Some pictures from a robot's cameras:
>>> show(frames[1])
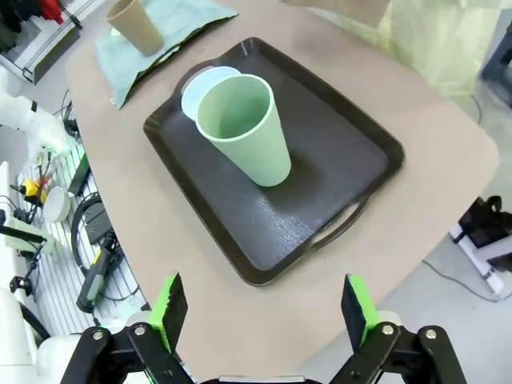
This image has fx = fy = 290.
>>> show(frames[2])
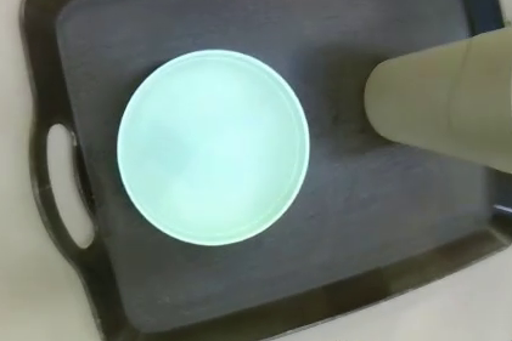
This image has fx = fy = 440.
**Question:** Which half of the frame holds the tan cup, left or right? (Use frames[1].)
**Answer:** Left

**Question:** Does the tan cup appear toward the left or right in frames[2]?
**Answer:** Right

